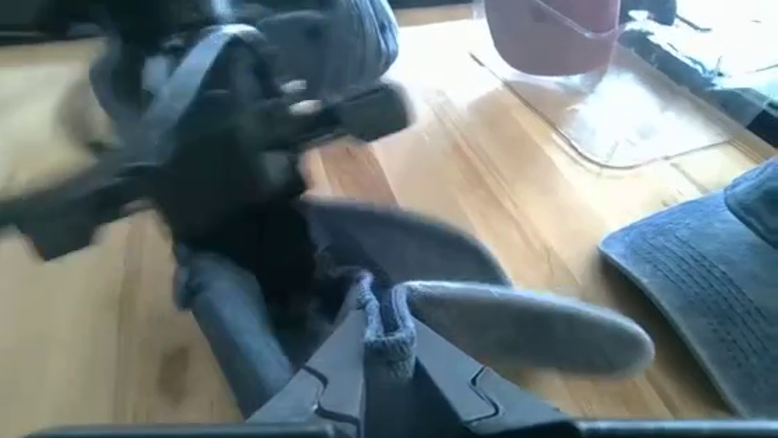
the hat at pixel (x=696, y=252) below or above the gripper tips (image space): Above
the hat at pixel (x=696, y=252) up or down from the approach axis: Down
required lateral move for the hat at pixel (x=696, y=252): Right
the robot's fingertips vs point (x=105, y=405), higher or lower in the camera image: Higher
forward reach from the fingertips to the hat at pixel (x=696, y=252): 0.120 m
